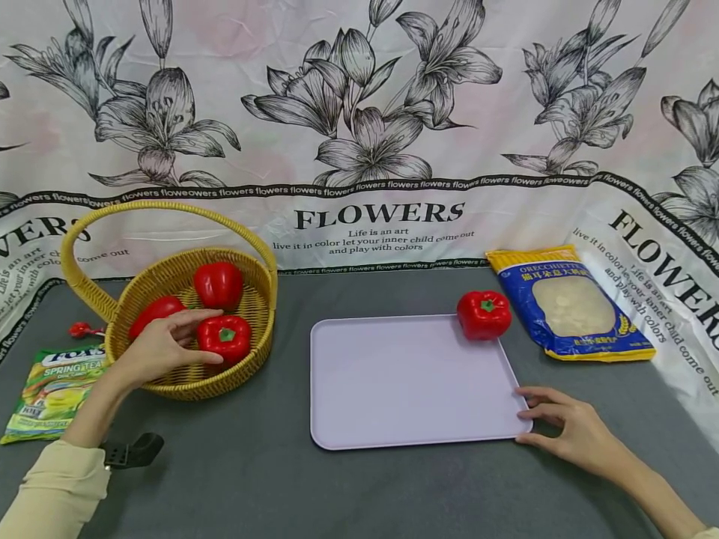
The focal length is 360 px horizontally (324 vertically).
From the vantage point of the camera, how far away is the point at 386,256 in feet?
2.340

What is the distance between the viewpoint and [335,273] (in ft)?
2.325

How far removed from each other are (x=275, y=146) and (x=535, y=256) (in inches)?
20.79

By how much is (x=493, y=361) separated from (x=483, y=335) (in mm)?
54

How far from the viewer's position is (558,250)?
752mm

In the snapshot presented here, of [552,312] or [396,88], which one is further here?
[552,312]

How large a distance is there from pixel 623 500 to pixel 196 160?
0.744m

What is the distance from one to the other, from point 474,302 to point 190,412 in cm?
44.8

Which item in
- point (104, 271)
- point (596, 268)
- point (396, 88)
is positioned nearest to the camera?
point (396, 88)

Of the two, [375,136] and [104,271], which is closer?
[375,136]

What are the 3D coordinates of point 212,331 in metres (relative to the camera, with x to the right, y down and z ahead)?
(-0.198, 0.092, 0.484)

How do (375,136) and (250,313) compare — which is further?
(250,313)

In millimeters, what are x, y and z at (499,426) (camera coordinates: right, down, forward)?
(189, 234, 494)

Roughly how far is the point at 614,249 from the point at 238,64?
0.717 metres

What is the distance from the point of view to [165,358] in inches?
16.79

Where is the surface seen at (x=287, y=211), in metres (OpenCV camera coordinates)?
(-0.122, -0.108, 0.607)

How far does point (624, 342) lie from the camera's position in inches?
22.99

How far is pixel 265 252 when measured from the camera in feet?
1.471

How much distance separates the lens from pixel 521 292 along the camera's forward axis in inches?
25.59

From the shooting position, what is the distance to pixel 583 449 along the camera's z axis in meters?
0.428

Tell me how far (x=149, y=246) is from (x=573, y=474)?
732 mm

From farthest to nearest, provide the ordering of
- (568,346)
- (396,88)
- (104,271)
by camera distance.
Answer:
(104,271) → (568,346) → (396,88)

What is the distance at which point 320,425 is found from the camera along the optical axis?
19.05 inches
